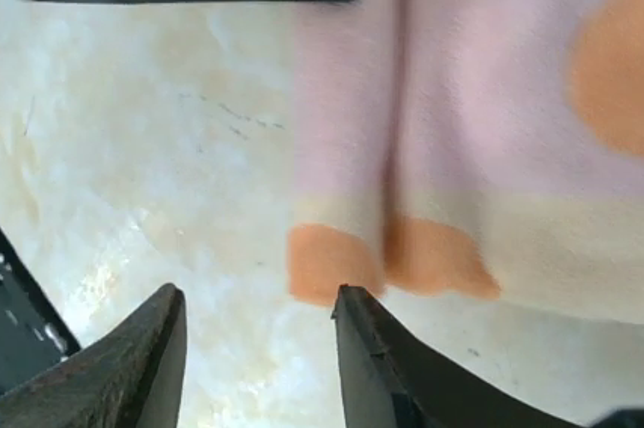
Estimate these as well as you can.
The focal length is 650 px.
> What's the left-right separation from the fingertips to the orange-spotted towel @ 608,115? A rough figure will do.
Estimate: 0.09 meters to the right.
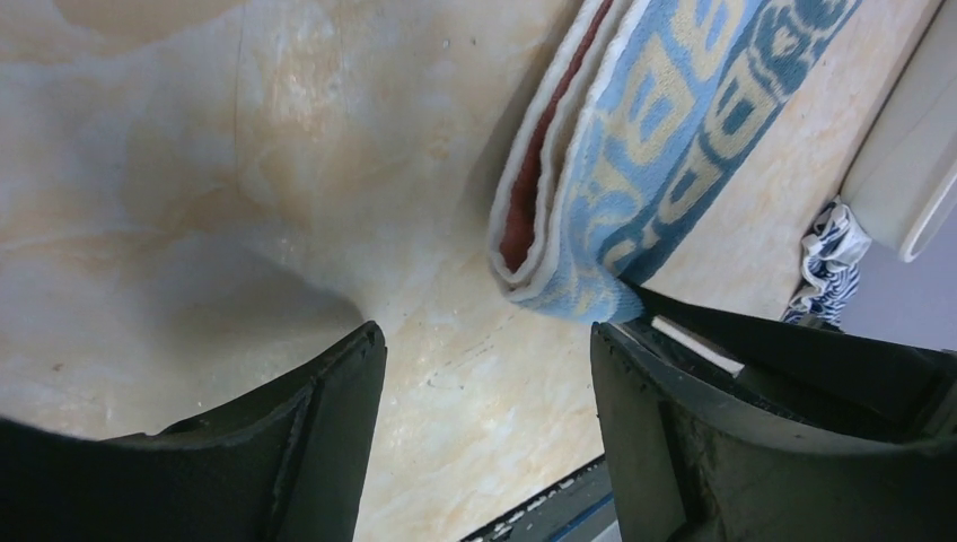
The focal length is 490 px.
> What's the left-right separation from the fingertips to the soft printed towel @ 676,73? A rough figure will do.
Estimate: 0.07 meters to the right.
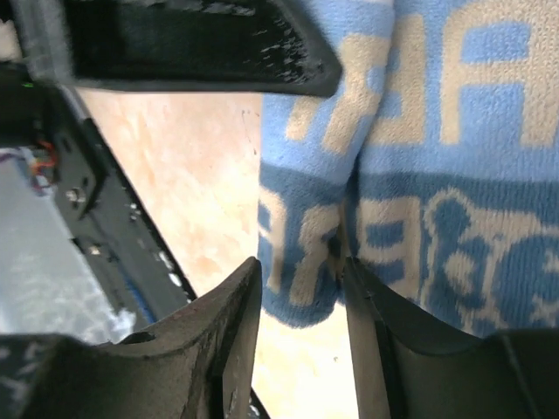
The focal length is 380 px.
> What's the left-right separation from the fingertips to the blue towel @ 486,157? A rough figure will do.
Estimate: 0.06 meters to the right.
